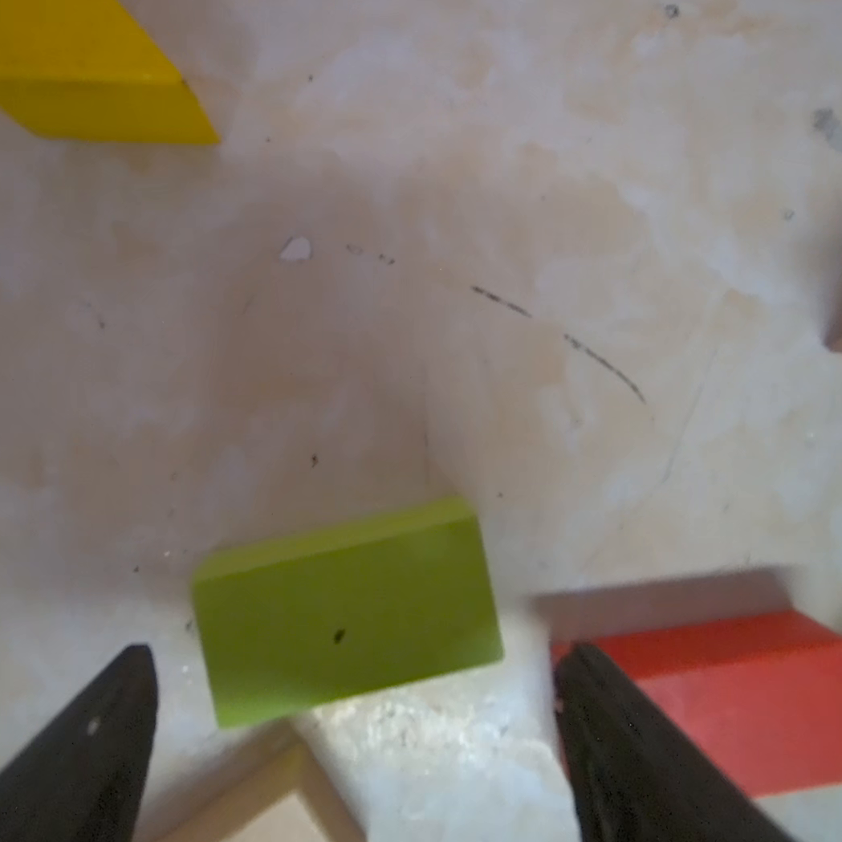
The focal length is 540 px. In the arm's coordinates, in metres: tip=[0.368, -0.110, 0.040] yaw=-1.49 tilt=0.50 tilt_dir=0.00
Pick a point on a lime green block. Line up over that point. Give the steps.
Lime green block: pixel (348, 615)
Spot straight below the gripper: (353, 647)
Offset right in the image ~ -0.001 m
Offset up in the image ~ 0.006 m
Image right, in the arm's axes = (cos(yaw), sin(yaw)) = (cos(-1.49), sin(-1.49)) = (0.081, -0.997)
Image up, in the arm's axes = (-sin(yaw), cos(yaw)) = (0.997, 0.081)
Move = offset right * image right + offset up * image up = -0.001 * (0.081, -0.997) + 0.006 * (0.997, 0.081) = (0.006, 0.001) m
Goal = tip + move = (0.368, -0.110) + (0.006, 0.001) = (0.374, -0.109) m
Distance to move = sqrt(0.006**2 + 0.001**2) = 0.006 m
Lined up to begin with (within 0.02 m)? 0.006 < 0.02, so yes
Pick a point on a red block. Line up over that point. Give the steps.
Red block: pixel (746, 695)
Spot straight below the gripper: (353, 647)
Offset right in the image ~ 0.083 m
Offset up in the image ~ -0.014 m
Image right, in the arm's axes = (cos(yaw), sin(yaw)) = (cos(-1.49), sin(-1.49)) = (0.081, -0.997)
Image up, in the arm's axes = (-sin(yaw), cos(yaw)) = (0.997, 0.081)
Move = offset right * image right + offset up * image up = 0.083 * (0.081, -0.997) + (-0.014) * (0.997, 0.081) = (-0.007, -0.084) m
Goal = tip + move = (0.368, -0.110) + (-0.007, -0.084) = (0.361, -0.194) m
Distance to move = sqrt((-0.007)**2 + (-0.084)**2) = 0.084 m
Lined up to begin with (within 0.02 m)? 0.084 >= 0.02, so no
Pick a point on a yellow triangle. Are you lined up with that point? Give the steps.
Yellow triangle: pixel (53, 35)
Spot straight below the gripper: (353, 647)
Offset right in the image ~ -0.053 m
Offset up in the image ~ 0.105 m
Image right, in the arm's axes = (cos(yaw), sin(yaw)) = (cos(-1.49), sin(-1.49)) = (0.081, -0.997)
Image up, in the arm's axes = (-sin(yaw), cos(yaw)) = (0.997, 0.081)
Move = offset right * image right + offset up * image up = -0.053 * (0.081, -0.997) + 0.105 * (0.997, 0.081) = (0.100, 0.061) m
Goal = tip + move = (0.368, -0.110) + (0.100, 0.061) = (0.468, -0.049) m
Distance to move = sqrt(0.100**2 + 0.061**2) = 0.117 m
Lined up (within 0.02 m)? 0.117 >= 0.02, so no
